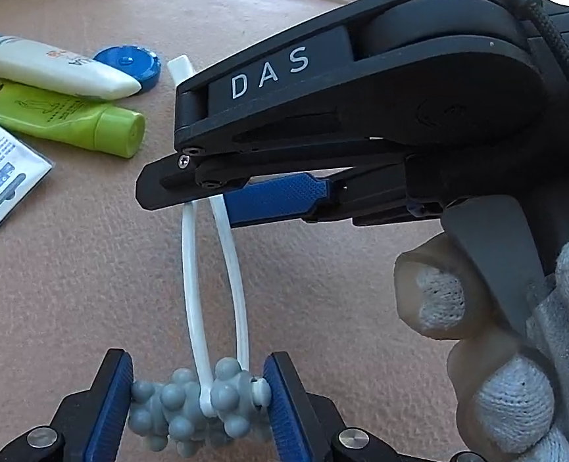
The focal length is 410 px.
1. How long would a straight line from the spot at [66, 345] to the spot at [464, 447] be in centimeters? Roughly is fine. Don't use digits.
twenty-one centimetres
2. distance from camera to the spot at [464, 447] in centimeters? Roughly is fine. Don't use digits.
eighteen centimetres
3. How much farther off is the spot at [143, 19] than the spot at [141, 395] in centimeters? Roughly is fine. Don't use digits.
twenty centimetres
